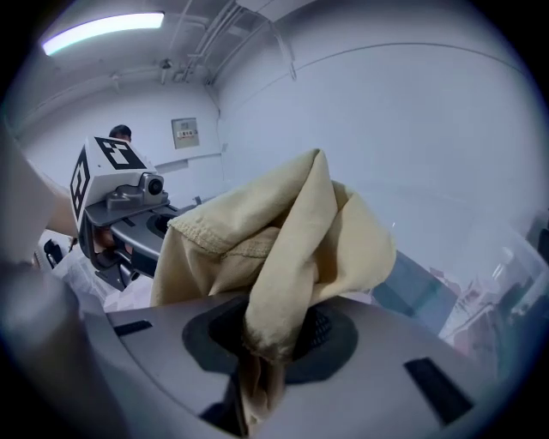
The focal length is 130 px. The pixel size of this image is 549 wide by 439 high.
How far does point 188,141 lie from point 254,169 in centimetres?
136.7

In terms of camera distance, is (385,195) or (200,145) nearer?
(385,195)

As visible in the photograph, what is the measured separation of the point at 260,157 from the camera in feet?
5.72

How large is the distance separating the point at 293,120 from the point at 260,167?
81.0 cm

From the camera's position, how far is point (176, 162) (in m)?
1.82

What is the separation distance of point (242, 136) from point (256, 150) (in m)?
0.42

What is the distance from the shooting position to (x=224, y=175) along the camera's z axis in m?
2.51

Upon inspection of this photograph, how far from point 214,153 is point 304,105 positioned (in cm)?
189.7

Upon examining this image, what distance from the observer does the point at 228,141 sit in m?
2.06

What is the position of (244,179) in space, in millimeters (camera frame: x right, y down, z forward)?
(-528, -737, 2162)

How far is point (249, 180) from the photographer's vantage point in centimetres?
208.0

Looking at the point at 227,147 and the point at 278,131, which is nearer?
the point at 278,131

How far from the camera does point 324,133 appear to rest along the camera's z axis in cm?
106.4

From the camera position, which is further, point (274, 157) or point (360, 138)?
point (274, 157)

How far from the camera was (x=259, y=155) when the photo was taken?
173.5 centimetres

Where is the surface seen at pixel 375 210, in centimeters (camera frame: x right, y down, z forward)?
(95.0, -10.7, 103.6)

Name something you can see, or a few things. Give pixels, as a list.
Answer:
- cloth (291, 231)

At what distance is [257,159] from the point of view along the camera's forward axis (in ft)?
5.90
